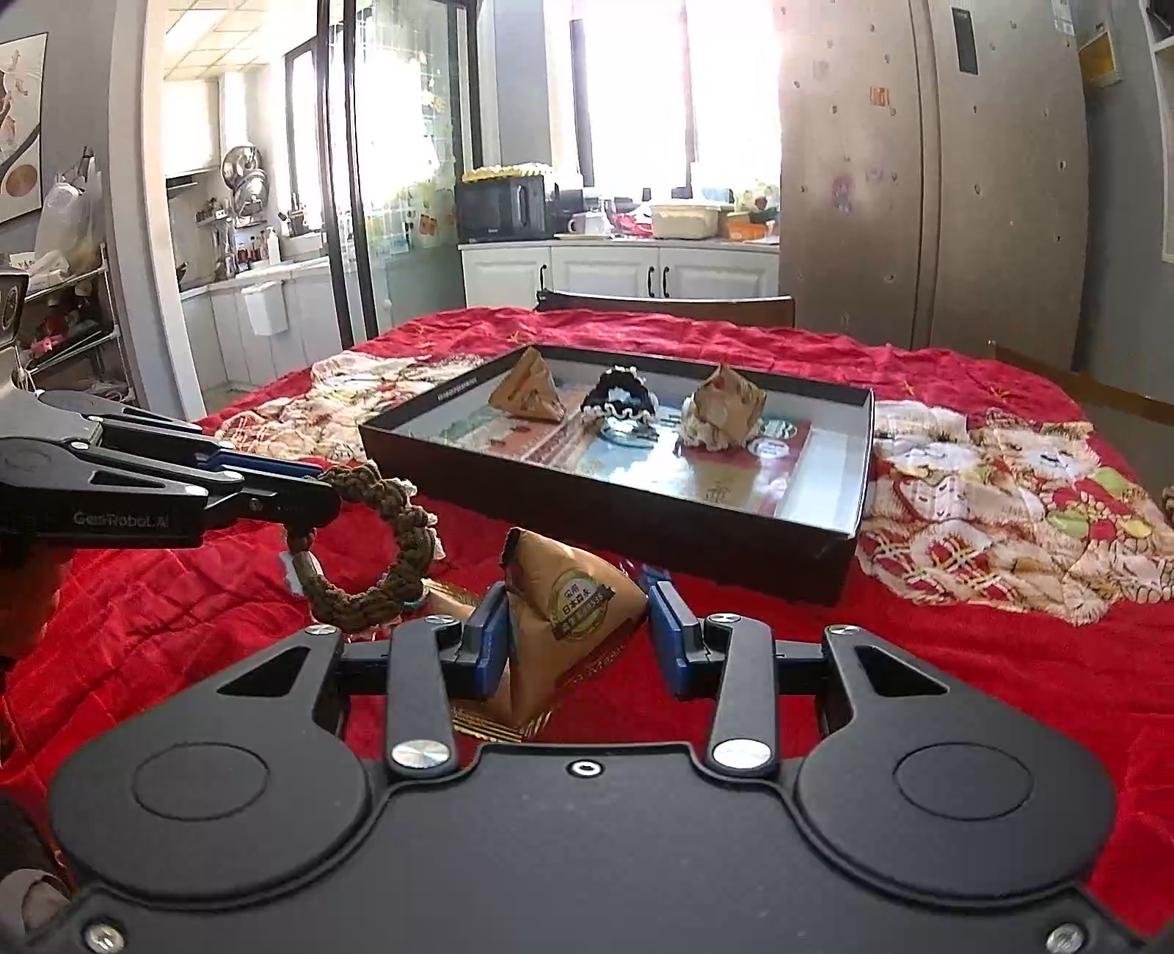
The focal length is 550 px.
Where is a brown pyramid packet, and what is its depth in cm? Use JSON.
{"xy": [527, 392], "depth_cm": 42.6}
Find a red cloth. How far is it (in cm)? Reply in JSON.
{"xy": [144, 624], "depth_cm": 22.4}
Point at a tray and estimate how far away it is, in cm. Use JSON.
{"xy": [772, 518], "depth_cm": 22.9}
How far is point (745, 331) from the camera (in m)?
0.654
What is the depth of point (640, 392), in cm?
42.6
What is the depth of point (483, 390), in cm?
47.1
